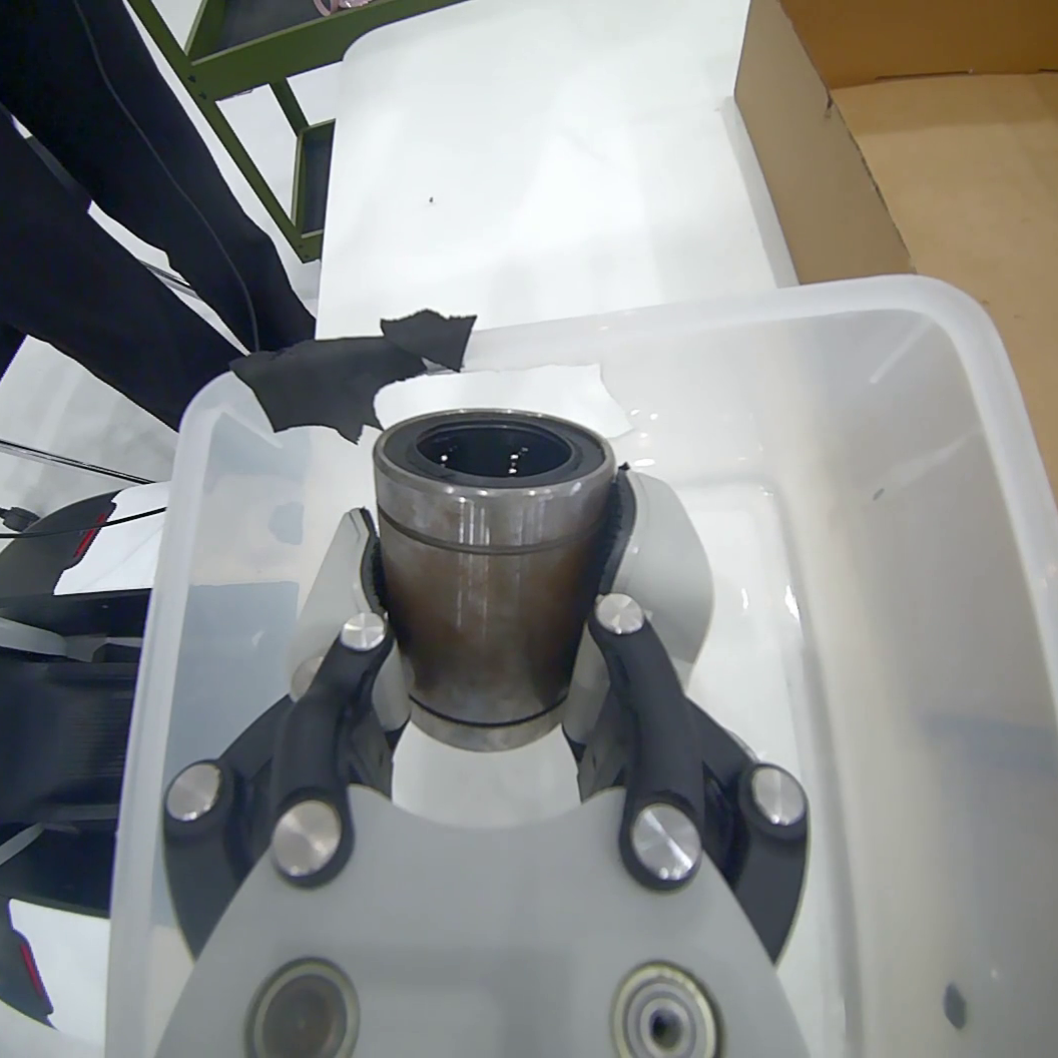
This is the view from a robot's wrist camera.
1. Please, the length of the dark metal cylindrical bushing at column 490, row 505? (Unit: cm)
7.8 centimeters.
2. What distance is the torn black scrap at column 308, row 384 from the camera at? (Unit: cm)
12.3 centimeters.
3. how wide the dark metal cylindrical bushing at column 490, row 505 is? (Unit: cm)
4.5 centimeters.
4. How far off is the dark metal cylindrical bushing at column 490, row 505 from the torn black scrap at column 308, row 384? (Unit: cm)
7.0 centimeters.
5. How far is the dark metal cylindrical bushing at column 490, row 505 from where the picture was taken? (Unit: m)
0.084 meters.
